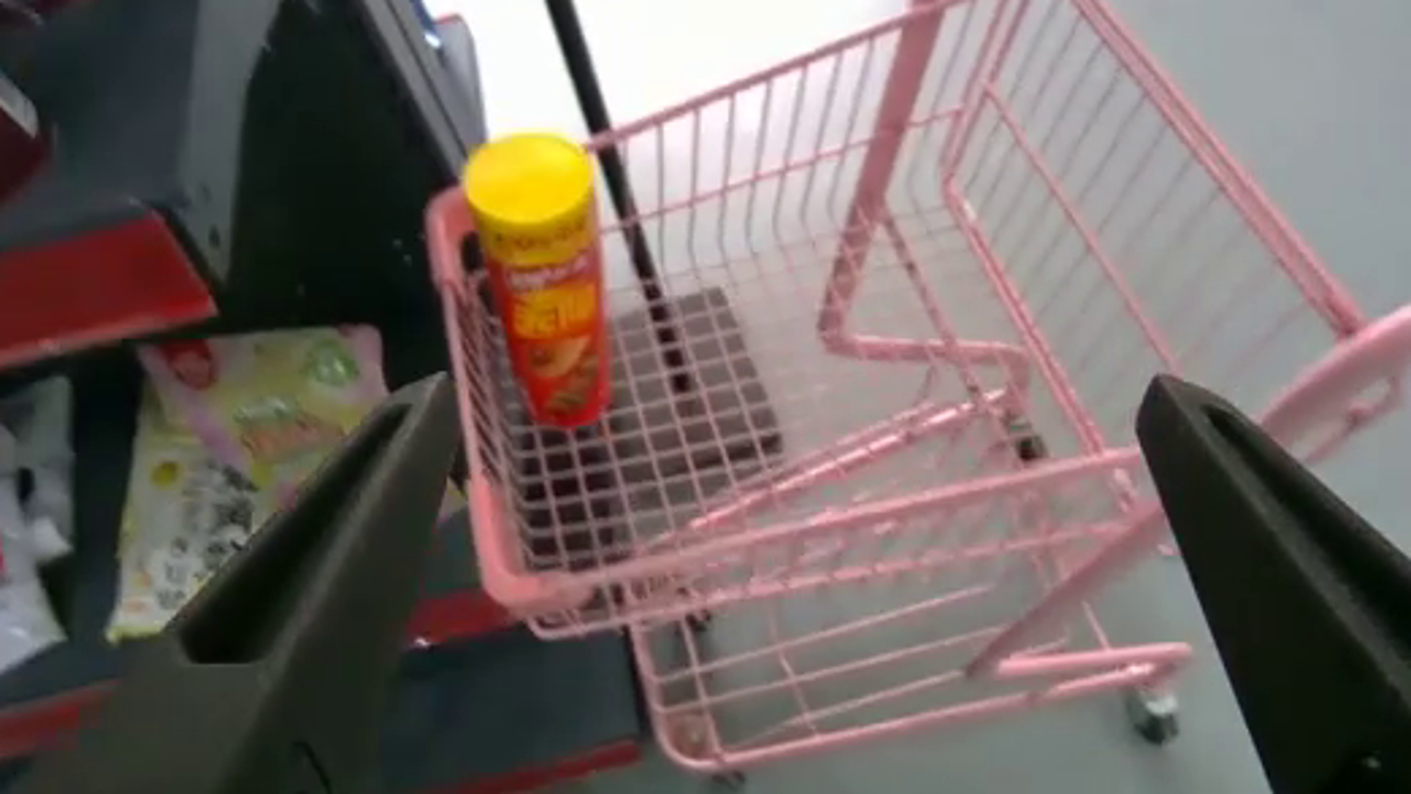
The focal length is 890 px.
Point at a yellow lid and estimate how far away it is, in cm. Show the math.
Pixel: (529, 177)
Edges: (464, 181), (591, 181)
Apparent size = 591 - 464 = 127 px
Physical size: about 6.6 cm
Depth = focal length * physical size / apparent size = 890 * 6.6 / 127 = 46.3 cm
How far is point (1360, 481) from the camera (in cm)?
115.6
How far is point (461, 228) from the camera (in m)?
0.594
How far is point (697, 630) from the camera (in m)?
1.103
